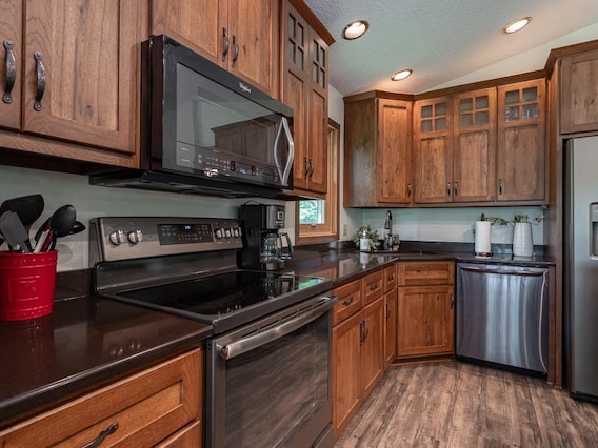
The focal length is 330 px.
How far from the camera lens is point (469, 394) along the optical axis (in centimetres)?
233

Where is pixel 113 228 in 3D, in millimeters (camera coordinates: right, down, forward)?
(-687, 18, 1211)

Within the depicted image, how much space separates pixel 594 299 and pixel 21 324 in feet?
9.82

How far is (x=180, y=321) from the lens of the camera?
90 centimetres

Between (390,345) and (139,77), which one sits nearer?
(139,77)

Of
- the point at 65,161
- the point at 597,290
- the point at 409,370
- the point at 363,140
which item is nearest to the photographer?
the point at 65,161

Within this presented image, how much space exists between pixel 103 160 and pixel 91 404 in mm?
660

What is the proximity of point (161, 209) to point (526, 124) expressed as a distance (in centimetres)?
300

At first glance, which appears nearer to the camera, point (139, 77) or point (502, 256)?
point (139, 77)

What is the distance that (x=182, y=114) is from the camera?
43.0 inches

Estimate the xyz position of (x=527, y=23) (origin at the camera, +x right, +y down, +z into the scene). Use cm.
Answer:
(175, -153, 261)

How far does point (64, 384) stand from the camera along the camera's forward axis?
0.55m

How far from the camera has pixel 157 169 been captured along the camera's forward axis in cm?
104

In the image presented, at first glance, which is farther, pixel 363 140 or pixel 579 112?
pixel 363 140

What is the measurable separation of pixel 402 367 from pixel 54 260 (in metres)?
2.62

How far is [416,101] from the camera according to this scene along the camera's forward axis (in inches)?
132

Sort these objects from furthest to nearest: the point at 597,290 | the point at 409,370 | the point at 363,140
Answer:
1. the point at 363,140
2. the point at 409,370
3. the point at 597,290

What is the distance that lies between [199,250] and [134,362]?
36.0 inches

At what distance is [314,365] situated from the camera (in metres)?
1.43

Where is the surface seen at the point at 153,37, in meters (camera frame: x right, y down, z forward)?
(-0.47, -0.60, 1.05)

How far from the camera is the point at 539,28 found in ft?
8.94

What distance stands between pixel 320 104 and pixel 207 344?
174 cm

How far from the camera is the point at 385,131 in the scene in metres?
3.23
